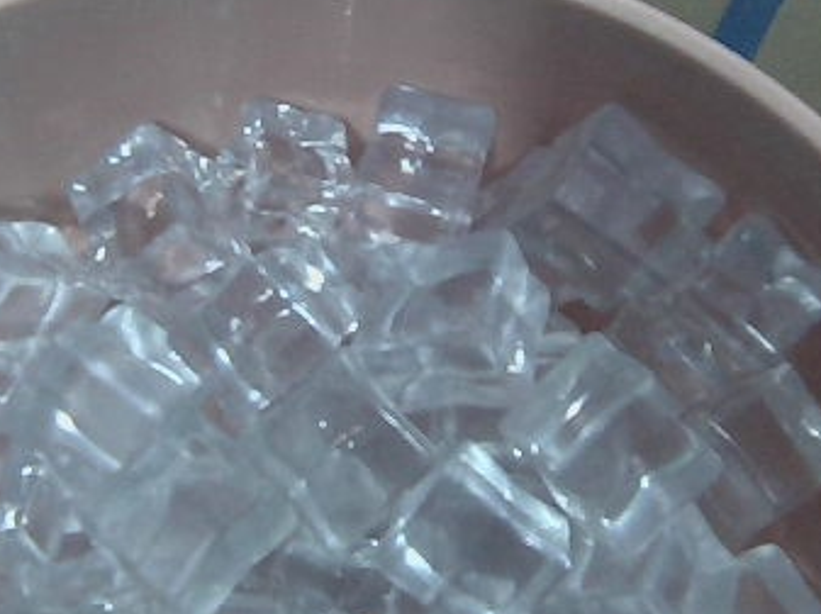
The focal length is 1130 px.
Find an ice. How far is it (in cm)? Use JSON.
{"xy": [473, 549], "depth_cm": 17.9}
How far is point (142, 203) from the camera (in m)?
0.19
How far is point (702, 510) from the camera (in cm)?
18.2
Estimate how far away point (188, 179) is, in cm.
19.4
